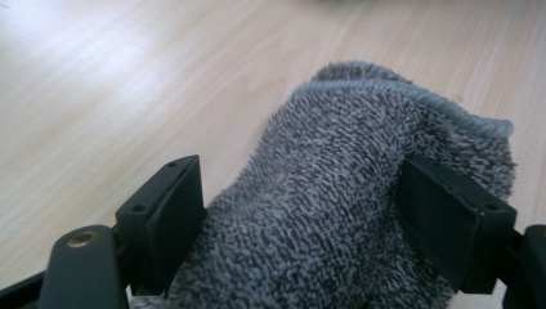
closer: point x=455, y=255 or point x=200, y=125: point x=455, y=255
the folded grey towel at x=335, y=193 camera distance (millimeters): 78
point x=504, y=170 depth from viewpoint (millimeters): 75
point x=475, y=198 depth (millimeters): 64
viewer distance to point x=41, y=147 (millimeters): 147
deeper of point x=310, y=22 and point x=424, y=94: point x=310, y=22
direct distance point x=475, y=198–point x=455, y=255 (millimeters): 15
